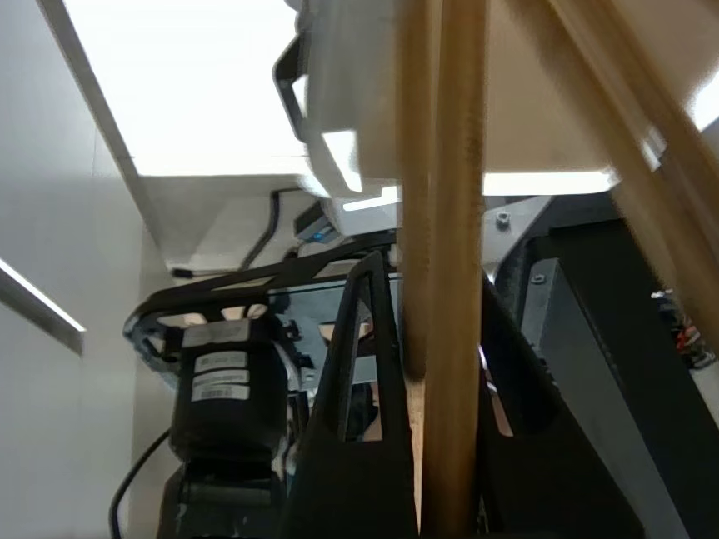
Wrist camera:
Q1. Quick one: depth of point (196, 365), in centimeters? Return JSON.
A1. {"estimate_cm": 40.3}

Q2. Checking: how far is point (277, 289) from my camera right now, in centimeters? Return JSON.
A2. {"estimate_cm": 39.5}

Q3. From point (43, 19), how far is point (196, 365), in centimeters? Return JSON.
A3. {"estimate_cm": 52.1}

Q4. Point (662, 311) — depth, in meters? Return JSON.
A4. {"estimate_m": 0.336}

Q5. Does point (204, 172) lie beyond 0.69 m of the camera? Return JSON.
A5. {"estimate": true}

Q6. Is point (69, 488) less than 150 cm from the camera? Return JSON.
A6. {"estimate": true}

